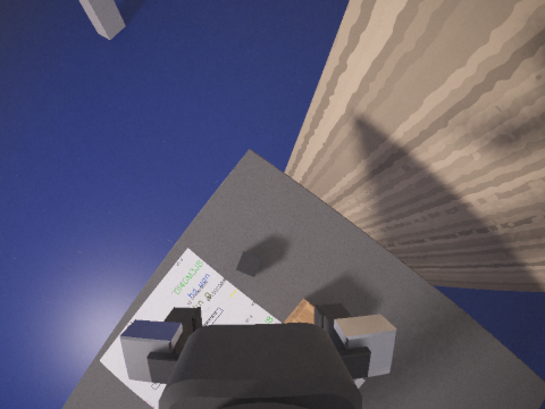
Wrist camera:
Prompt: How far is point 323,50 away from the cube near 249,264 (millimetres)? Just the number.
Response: 1469

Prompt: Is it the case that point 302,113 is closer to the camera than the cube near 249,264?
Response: no

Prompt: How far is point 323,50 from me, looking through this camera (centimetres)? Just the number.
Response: 143.3

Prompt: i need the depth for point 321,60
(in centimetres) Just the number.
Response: 141.7

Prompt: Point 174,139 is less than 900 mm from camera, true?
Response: no

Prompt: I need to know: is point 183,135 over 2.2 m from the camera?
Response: no

